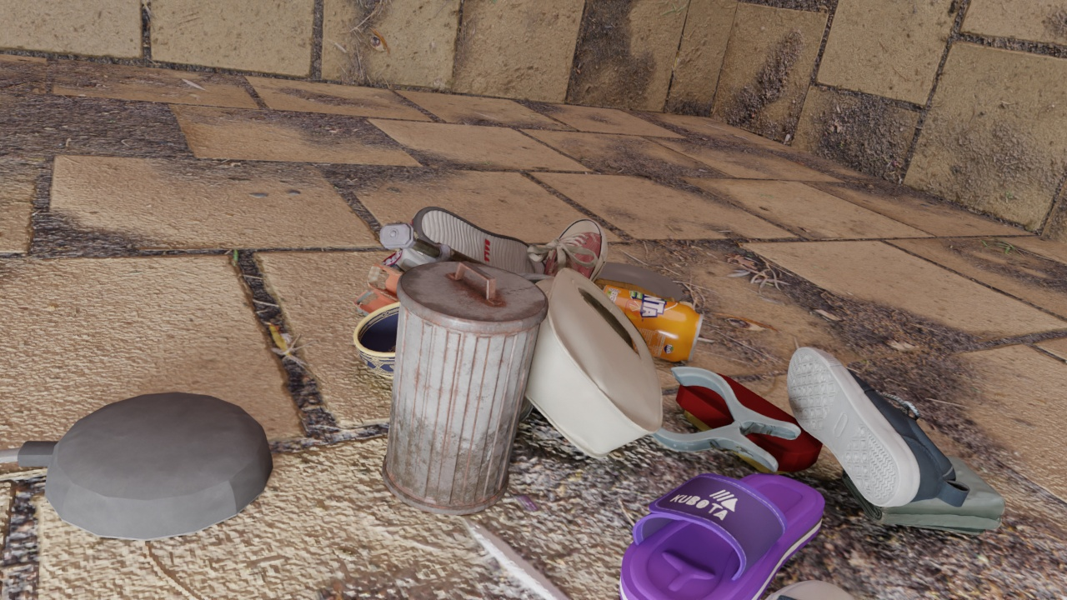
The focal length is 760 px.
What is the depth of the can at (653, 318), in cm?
104.3
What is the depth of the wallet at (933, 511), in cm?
79.9
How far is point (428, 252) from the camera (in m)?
0.777
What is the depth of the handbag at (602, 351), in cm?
82.9
